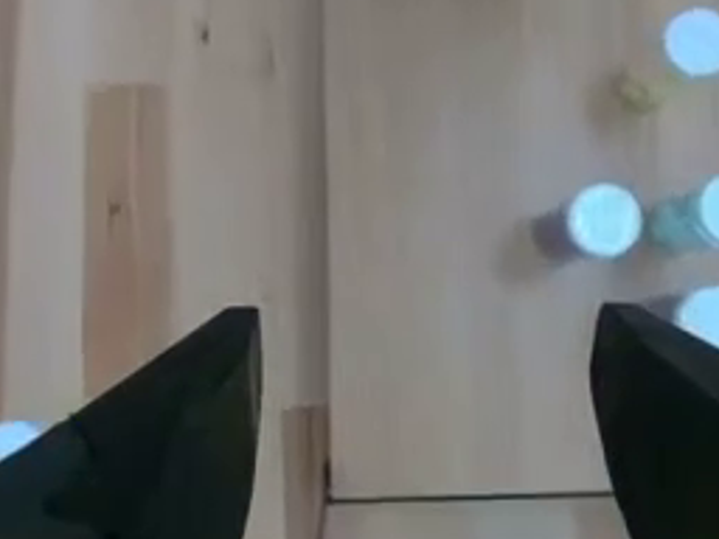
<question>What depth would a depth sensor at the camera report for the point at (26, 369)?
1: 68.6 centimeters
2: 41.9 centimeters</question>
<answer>2</answer>
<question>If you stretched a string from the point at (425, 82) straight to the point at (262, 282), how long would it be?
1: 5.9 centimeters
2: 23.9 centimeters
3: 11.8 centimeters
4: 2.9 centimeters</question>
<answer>3</answer>
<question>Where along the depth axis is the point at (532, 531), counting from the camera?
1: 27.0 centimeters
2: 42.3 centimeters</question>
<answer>2</answer>
